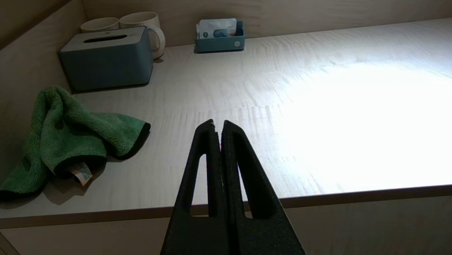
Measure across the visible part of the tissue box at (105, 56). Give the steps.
Actual size ≈ 12.1 cm
Endpoints: (103, 31), (109, 88)
Size in the image = √((109 - 103)² + (88 - 31)²) = 57 px
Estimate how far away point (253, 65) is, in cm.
61.3
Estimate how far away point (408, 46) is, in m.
0.610
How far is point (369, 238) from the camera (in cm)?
37.8
